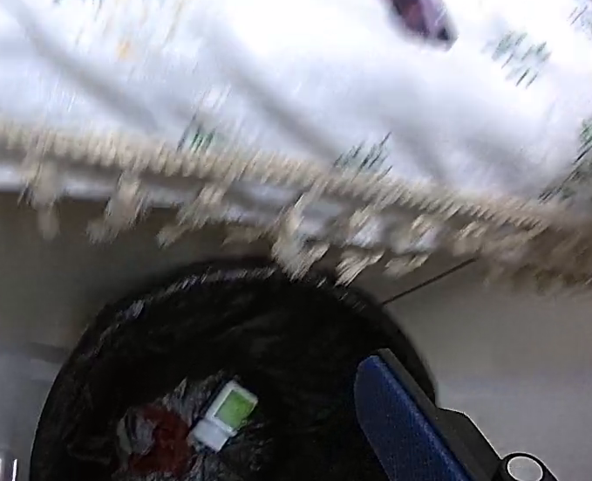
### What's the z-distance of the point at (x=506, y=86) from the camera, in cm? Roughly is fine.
Approx. 18 cm.

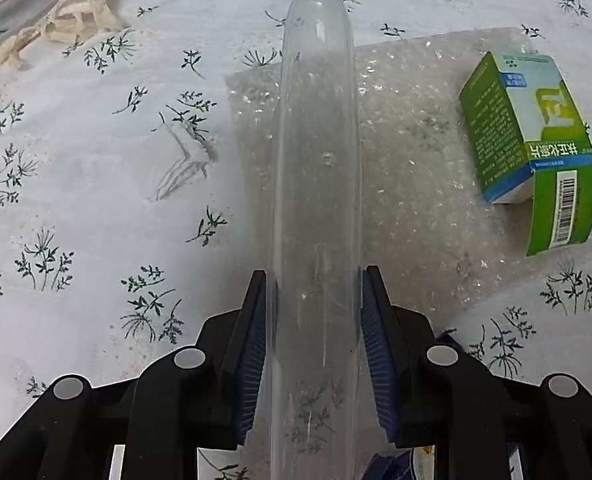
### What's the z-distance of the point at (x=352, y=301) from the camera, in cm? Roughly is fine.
Approx. 13 cm.

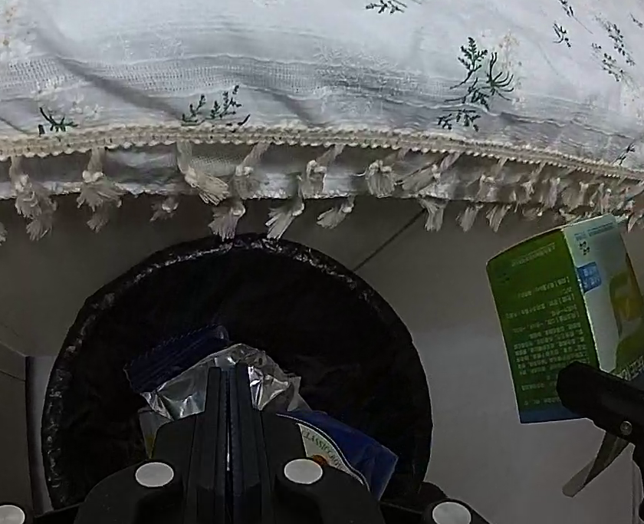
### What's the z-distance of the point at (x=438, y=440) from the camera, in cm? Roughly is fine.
Approx. 105 cm.

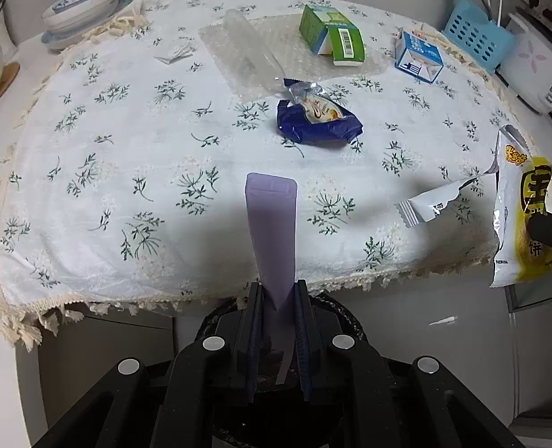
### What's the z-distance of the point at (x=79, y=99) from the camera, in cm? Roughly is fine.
Approx. 26 cm.

